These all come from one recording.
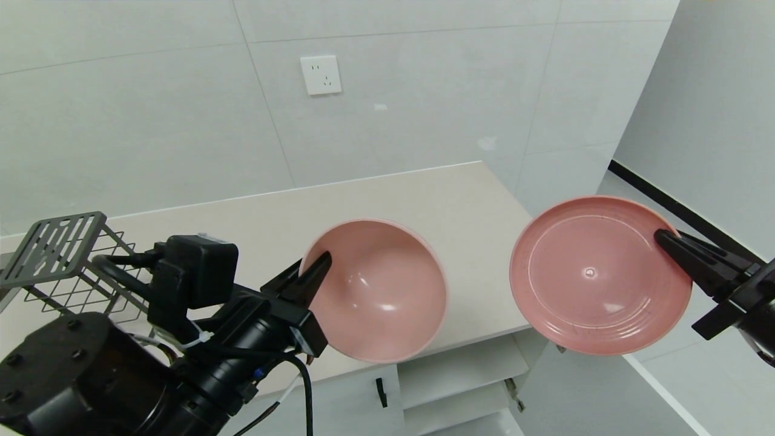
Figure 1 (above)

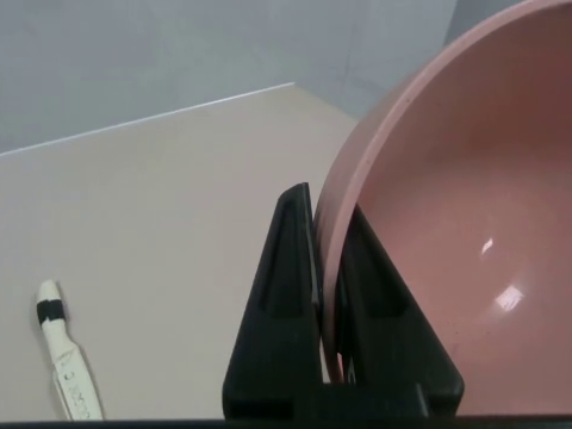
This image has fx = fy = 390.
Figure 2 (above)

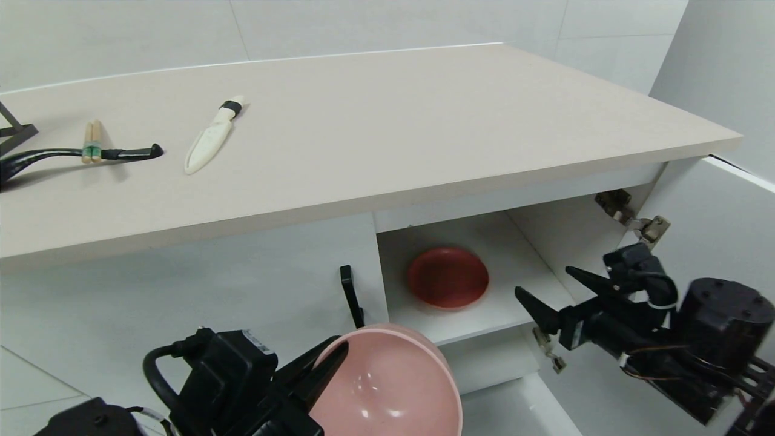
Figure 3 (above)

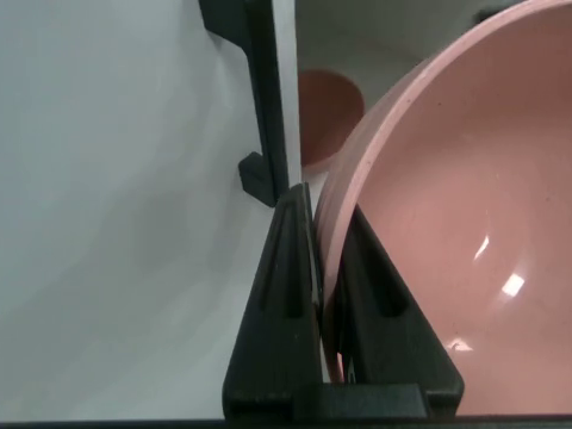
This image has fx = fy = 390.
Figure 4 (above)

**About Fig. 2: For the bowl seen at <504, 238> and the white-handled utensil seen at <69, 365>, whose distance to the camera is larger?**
white-handled utensil

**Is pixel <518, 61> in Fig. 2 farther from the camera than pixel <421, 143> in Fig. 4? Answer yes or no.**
No

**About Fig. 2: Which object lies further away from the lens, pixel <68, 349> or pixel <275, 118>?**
pixel <275, 118>

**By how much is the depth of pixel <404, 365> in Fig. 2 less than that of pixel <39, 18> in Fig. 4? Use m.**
0.022

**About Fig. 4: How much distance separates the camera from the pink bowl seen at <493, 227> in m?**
0.155

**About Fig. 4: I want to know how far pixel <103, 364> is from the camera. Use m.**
0.184

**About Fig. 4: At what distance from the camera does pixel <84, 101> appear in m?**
0.106

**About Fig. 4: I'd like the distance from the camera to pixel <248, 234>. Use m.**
0.225

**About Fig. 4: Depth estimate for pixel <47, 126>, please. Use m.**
0.102

